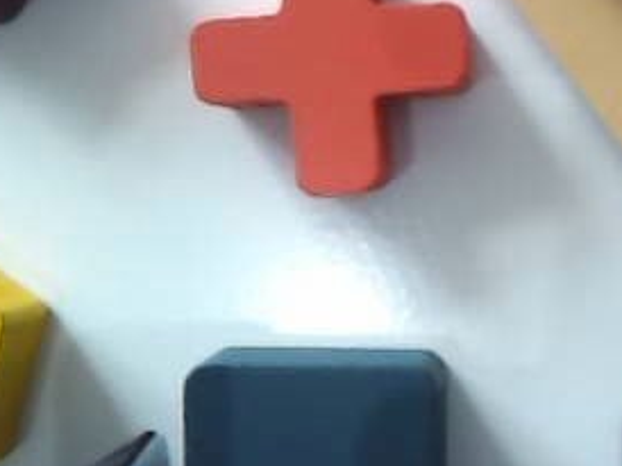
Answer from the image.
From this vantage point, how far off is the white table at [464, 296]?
around 14.7 cm
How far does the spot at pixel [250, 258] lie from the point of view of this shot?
around 15.4 cm
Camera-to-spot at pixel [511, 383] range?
around 14.7 cm
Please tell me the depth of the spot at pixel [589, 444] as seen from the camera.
around 14.5 cm
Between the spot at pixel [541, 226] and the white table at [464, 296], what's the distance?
around 1.5 cm
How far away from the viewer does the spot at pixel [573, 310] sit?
around 14.3 cm
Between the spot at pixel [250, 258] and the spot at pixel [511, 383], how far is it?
around 4.2 cm
